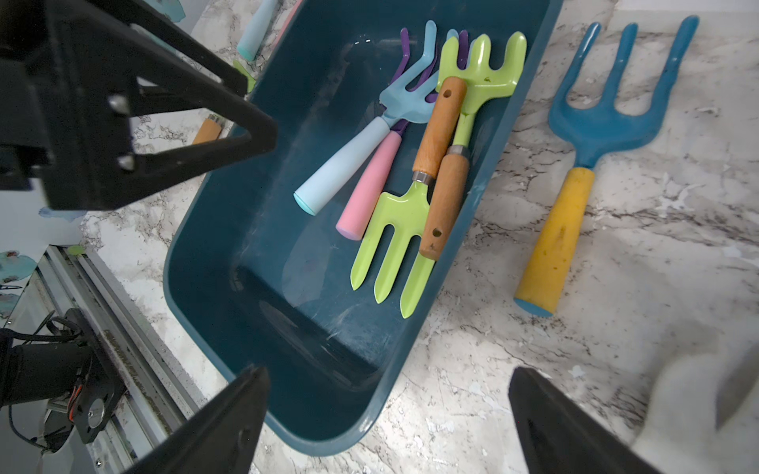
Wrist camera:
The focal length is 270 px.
Operator: Give the pixel coordinates of a wooden handle. If it isn't there, say "missing".
Robot: (449,101)
Operator: Locate a light blue hand rake with one point. If it isn't there, say "missing".
Robot: (352,160)
Operator: Range to the yellow handle located at (574,184)? A rough figure will do. Tell me briefly. If it isn't there, say "missing".
Robot: The estimated depth of the yellow handle located at (574,184) from the camera is 0.19 meters.
